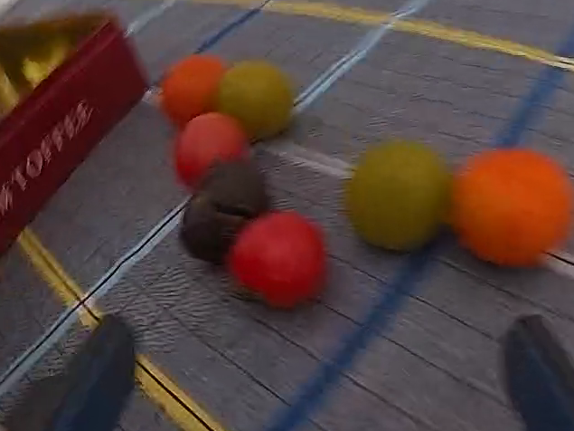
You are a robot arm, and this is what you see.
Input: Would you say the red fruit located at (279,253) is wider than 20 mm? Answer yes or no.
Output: yes
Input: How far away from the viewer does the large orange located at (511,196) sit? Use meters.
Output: 0.158 m
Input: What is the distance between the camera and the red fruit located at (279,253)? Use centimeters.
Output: 17.0 cm
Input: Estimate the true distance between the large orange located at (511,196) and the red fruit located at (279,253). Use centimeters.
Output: 7.2 cm
